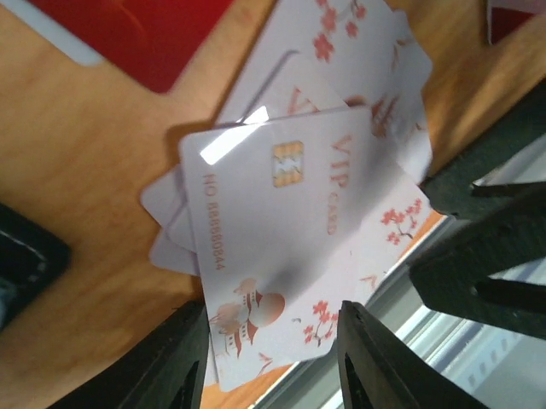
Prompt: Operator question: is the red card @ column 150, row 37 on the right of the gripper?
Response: No

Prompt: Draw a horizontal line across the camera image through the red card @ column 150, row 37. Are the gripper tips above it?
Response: No

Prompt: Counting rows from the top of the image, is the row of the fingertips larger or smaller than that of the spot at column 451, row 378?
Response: Smaller

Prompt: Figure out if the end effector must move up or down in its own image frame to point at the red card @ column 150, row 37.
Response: Up

